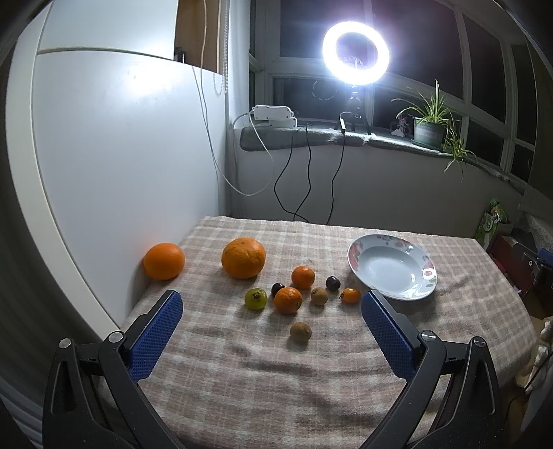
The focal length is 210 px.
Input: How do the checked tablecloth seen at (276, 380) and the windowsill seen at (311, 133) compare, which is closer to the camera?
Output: The checked tablecloth.
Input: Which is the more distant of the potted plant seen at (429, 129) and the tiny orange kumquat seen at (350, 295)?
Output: The potted plant.
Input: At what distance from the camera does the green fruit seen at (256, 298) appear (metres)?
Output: 0.282 m.
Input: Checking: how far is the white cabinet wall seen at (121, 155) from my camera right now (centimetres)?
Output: 24.5 cm.
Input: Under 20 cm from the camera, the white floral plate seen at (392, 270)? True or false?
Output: False.
